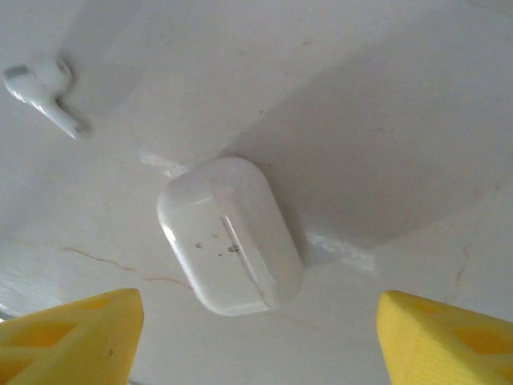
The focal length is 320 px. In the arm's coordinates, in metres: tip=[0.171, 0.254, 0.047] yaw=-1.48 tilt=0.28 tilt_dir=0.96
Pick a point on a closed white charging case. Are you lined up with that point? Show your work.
Closed white charging case: at (231, 237)
Spot straight below the gripper: (271, 270)
Error right in the picture ≈ -0.014 m
Error up in the picture ≈ 0.012 m
Picture right, in the arm's axes = (cos(yaw), sin(yaw)) = (cos(-1.48), sin(-1.48)) = (0.091, -0.996)
Picture up, in the arm's axes = (-sin(yaw), cos(yaw)) = (0.996, 0.091)
Move = error right × picture right + error up × picture up = -0.014 × (0.091, -0.996) + 0.012 × (0.996, 0.091) = (0.011, 0.015) m
Goal = tip + move = (0.171, 0.254) + (0.011, 0.015) = (0.182, 0.269) m
Length of the move = √(0.011² + 0.015²) = 0.019 m
Lined up (within 0.02 m)? 0.019 < 0.02, so yes
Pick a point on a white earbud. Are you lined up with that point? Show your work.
White earbud: at (40, 92)
Spot straight below the gripper: (271, 270)
Error right in the picture ≈ -0.091 m
Error up in the picture ≈ 0.061 m
Picture right, in the arm's axes = (cos(yaw), sin(yaw)) = (cos(-1.48), sin(-1.48)) = (0.091, -0.996)
Picture up, in the arm's axes = (-sin(yaw), cos(yaw)) = (0.996, 0.091)
Move = error right × picture right + error up × picture up = -0.091 × (0.091, -0.996) + 0.061 × (0.996, 0.091) = (0.052, 0.096) m
Goal = tip + move = (0.171, 0.254) + (0.052, 0.096) = (0.223, 0.350) m
Length of the move = √(0.052² + 0.096²) = 0.109 m
Lined up (within 0.02 m)? 0.109 ≥ 0.02, so no
